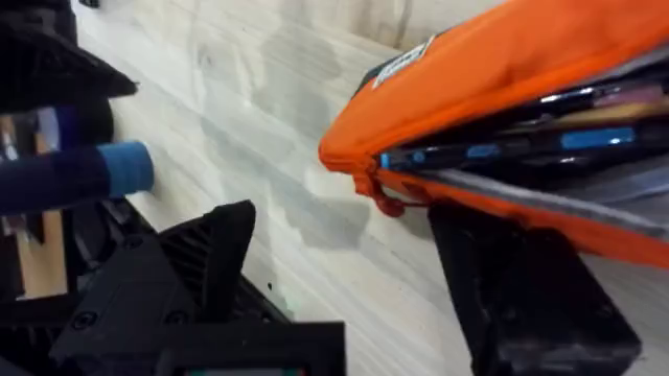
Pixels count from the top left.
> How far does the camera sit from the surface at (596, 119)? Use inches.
That's 6.2 in.
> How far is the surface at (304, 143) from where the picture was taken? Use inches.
13.1 in from the camera.
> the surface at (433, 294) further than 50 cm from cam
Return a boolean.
False
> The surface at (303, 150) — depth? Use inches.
The camera is 13.2 in from the surface at (303, 150).
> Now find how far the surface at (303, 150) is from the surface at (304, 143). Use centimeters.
~0.7 cm
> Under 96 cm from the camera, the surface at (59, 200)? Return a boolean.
True
